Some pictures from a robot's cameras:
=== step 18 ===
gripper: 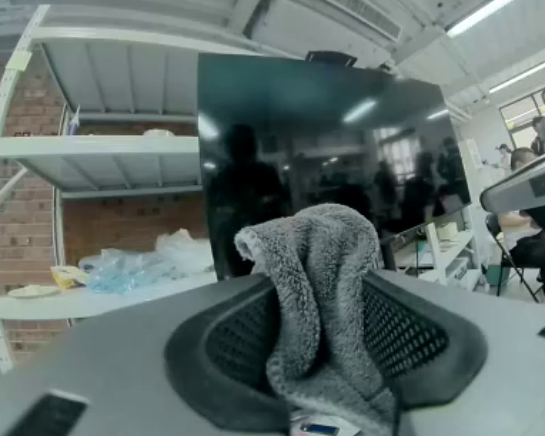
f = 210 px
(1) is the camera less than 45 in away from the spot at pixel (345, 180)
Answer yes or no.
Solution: Yes
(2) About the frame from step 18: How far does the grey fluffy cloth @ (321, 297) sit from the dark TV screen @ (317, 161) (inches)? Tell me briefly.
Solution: It's about 23 in.
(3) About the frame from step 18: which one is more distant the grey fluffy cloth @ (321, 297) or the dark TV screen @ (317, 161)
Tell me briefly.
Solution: The dark TV screen is the farther one.
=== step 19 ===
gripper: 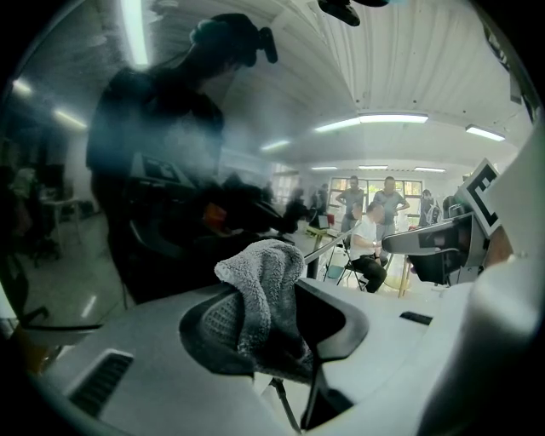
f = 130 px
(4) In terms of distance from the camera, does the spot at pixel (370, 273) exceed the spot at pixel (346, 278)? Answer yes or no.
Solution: No
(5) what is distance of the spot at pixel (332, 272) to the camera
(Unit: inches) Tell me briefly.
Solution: 78 in.
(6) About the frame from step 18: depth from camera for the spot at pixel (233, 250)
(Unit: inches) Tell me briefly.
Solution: I'd estimate 23 in.
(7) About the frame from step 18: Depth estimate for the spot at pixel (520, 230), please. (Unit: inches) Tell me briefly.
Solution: I'd say 38 in.
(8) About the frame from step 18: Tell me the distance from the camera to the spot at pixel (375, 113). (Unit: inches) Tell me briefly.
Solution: Roughly 28 in from the viewpoint.
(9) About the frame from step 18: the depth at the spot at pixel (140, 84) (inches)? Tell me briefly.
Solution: Somewhere near 34 in.
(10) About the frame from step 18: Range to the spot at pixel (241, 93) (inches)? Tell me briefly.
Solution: Depth: 23 in.
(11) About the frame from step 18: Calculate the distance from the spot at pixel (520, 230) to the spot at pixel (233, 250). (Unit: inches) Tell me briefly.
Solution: That's roughly 75 in.
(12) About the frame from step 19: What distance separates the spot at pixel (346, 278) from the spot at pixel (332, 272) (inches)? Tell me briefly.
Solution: ~10 in
